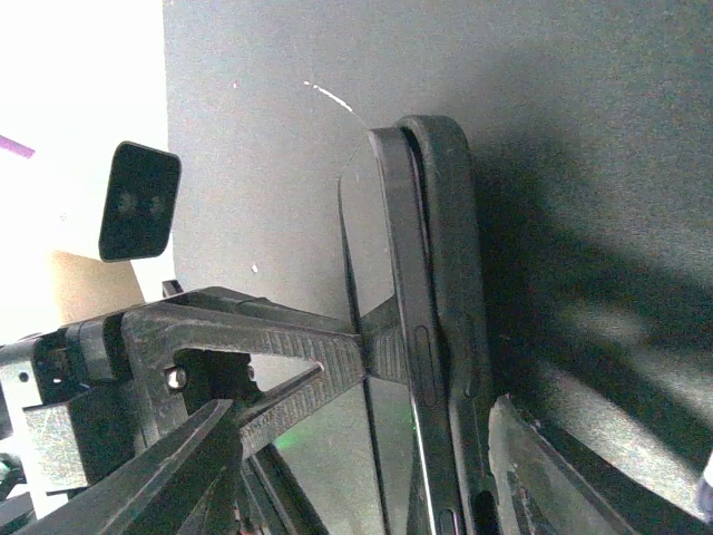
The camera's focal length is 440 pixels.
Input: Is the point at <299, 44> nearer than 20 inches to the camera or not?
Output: yes
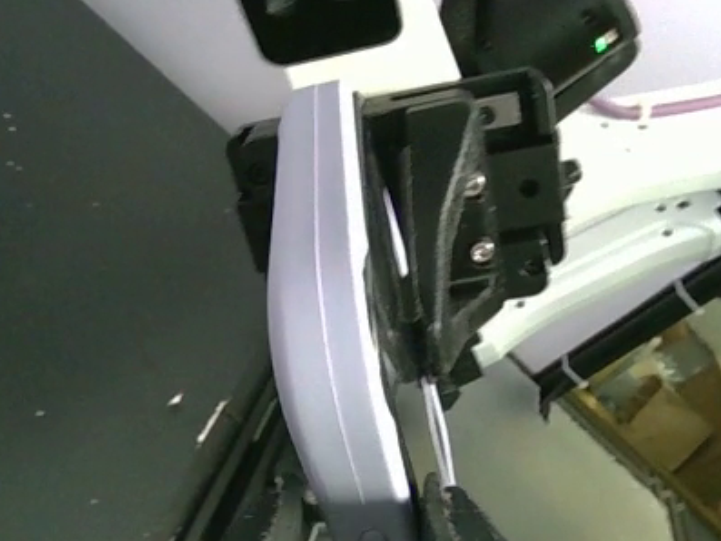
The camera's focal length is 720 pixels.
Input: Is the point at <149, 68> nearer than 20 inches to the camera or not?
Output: no
